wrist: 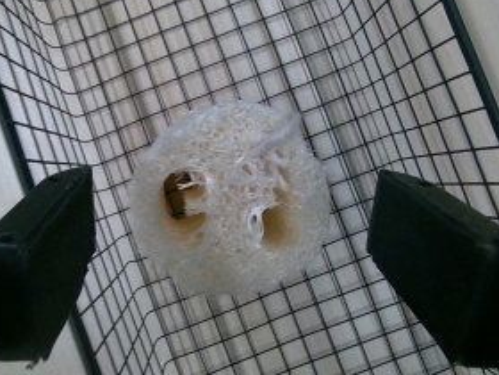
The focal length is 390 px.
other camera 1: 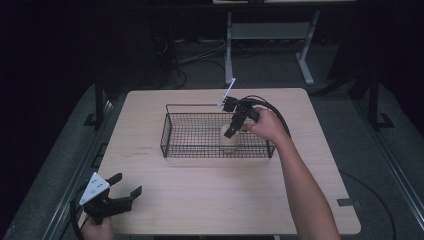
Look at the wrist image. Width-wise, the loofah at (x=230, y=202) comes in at 6.0 cm.
